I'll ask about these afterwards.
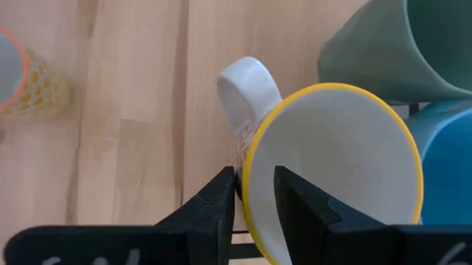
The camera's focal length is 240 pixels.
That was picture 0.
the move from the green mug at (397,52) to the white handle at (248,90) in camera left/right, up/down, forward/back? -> left: 87 millimetres; down: 27 millimetres; back: 25 millimetres
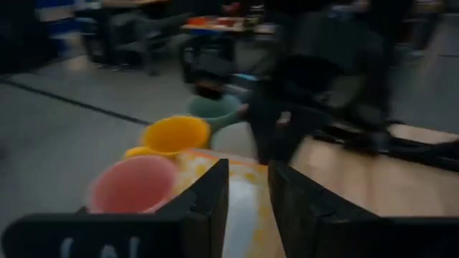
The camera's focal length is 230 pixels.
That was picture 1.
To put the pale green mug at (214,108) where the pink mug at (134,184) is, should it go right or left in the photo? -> left
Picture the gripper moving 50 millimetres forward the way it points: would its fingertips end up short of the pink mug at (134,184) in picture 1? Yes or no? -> yes
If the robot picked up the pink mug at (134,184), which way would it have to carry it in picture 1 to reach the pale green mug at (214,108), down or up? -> up
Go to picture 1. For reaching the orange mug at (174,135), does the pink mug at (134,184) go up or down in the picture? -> up
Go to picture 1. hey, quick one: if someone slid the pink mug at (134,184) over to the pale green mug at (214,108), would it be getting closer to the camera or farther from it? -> farther
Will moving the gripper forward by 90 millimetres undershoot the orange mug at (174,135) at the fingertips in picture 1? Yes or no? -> yes
